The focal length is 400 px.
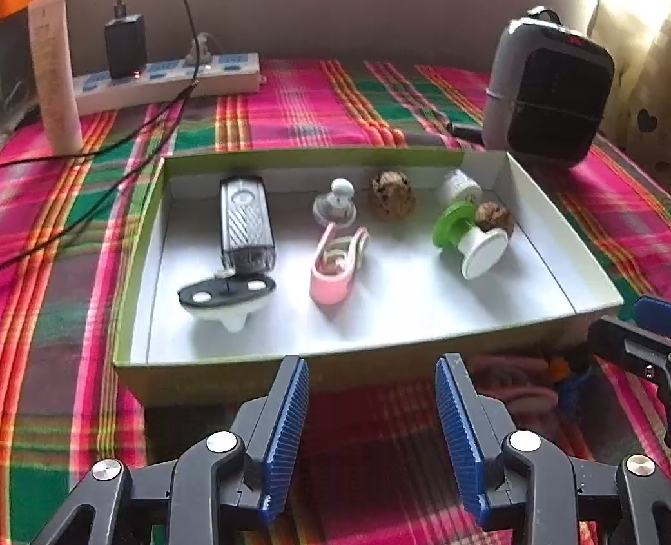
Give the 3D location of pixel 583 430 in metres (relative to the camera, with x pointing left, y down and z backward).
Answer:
(-0.120, 0.079, -0.157)

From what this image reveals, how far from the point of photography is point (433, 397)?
169 mm

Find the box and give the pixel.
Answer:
[371, 367]

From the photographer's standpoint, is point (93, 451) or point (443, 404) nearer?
point (443, 404)

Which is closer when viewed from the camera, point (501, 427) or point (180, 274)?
point (501, 427)

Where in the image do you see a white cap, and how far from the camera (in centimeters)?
(457, 186), 24.1 centimeters

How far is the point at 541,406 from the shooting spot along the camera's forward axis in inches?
5.97

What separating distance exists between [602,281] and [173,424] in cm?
22.5

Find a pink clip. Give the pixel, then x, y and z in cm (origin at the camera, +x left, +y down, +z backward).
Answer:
[336, 265], at (-0.1, -0.3, -19.8)

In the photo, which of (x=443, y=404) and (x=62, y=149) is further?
(x=62, y=149)

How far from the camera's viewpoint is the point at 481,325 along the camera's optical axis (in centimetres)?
19.8

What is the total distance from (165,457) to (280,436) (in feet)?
0.290

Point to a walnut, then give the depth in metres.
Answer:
[390, 195], 0.232 metres

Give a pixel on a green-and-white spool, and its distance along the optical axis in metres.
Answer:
(468, 235), 0.208 metres

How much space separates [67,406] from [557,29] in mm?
414

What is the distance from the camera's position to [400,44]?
551mm

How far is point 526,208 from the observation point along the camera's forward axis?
0.249m

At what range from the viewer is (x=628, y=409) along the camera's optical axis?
0.163m

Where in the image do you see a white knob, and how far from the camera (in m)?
(336, 206), 0.224 m

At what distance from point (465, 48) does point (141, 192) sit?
0.571m

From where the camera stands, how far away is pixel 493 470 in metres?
0.070

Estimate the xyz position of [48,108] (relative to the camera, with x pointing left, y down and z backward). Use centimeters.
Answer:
(24.7, -13.4, -25.1)

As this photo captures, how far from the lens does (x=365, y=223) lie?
0.804 ft
